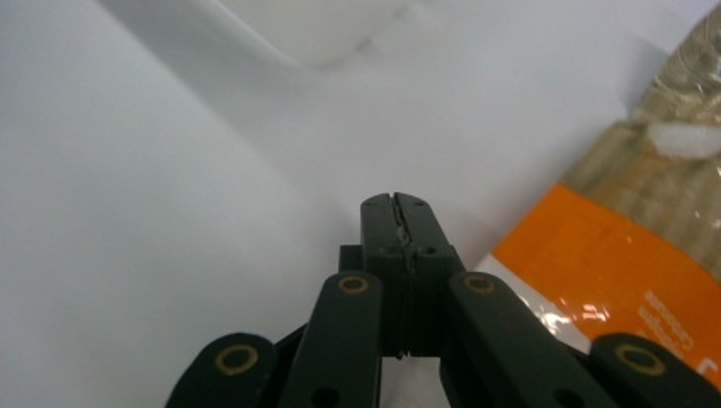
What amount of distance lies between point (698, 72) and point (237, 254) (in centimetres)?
19.1

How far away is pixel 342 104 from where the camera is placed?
0.491 feet

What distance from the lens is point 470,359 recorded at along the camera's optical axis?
0.203ft

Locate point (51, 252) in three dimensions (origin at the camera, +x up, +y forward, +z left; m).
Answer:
(-0.017, 0.128, 0.107)

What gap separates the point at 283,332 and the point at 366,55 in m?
0.115

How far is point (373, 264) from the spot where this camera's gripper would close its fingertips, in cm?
3.4

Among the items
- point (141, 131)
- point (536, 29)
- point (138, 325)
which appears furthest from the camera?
point (536, 29)

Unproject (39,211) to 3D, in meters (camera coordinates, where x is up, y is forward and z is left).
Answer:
(-0.003, 0.132, 0.115)

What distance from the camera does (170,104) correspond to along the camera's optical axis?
0.147 m

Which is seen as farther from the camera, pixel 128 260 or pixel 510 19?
pixel 510 19

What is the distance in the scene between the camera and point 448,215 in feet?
0.452

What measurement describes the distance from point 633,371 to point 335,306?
46 millimetres

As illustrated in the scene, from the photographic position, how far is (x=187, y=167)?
0.456 feet

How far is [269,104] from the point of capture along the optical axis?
148 mm

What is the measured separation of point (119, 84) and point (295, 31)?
0.245ft

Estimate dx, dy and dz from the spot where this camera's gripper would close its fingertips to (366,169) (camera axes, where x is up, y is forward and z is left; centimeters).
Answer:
(2.0, 2.9, 0.6)

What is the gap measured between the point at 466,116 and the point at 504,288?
0.097 metres

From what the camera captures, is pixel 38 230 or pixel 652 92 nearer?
pixel 38 230

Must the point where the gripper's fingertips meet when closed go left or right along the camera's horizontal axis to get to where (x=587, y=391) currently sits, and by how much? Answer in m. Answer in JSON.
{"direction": "right", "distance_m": 0.020}

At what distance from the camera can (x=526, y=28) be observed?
0.166 meters

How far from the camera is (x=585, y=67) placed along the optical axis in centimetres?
16.1

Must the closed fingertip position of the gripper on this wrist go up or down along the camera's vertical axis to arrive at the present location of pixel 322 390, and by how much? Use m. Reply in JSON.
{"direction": "down", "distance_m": 0.018}

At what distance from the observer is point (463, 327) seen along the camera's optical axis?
0.063m

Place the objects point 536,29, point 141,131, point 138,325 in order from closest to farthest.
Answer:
point 138,325, point 141,131, point 536,29

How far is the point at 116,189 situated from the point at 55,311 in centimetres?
4.5

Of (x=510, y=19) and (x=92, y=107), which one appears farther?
(x=510, y=19)

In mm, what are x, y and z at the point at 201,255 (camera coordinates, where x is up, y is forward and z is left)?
(-18, 129, 56)
